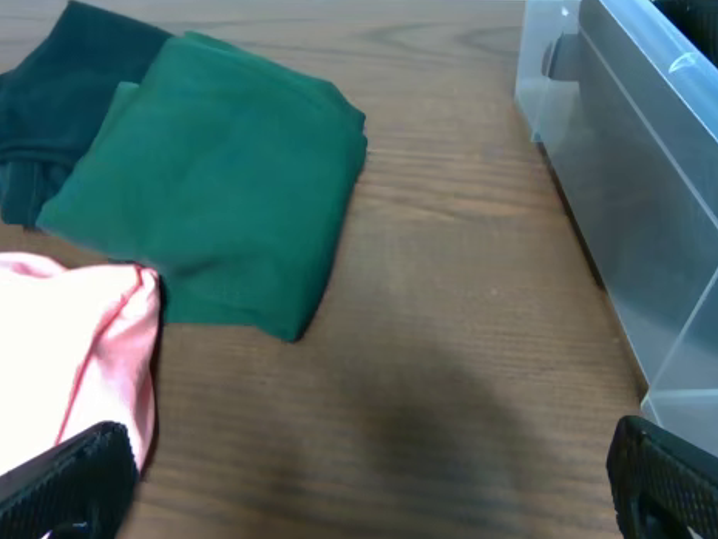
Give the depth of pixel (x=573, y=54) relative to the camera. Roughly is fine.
about 27 cm

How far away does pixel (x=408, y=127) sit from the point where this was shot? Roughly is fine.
about 38 cm

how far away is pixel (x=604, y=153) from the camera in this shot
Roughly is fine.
about 25 cm

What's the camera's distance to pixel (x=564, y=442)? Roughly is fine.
about 22 cm

